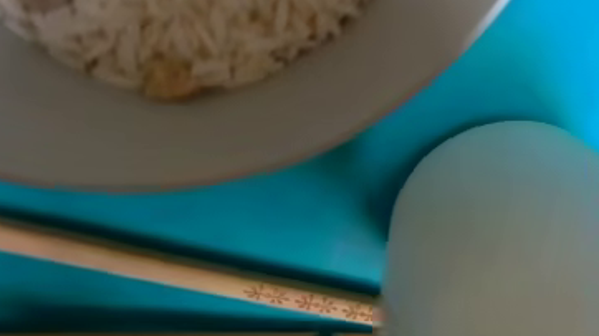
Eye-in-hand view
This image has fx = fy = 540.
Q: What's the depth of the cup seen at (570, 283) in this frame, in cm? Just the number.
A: 6.9
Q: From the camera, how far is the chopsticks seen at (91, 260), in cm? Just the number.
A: 13.0
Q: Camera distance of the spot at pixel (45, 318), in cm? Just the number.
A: 14.1
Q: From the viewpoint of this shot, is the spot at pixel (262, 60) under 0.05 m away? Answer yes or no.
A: no
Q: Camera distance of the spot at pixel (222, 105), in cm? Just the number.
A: 9.2
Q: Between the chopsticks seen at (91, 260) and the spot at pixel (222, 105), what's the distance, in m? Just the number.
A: 0.060
